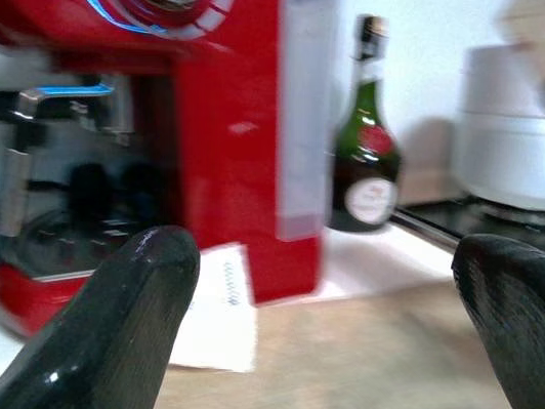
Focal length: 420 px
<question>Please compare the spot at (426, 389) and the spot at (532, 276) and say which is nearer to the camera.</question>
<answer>The spot at (532, 276) is nearer.</answer>
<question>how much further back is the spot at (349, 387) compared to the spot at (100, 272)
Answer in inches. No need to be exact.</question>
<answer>That's about 6 in.</answer>
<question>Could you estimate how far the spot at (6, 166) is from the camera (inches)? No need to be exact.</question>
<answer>About 10 in.</answer>
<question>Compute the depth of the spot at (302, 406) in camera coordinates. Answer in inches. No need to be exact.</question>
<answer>9 in or so.</answer>
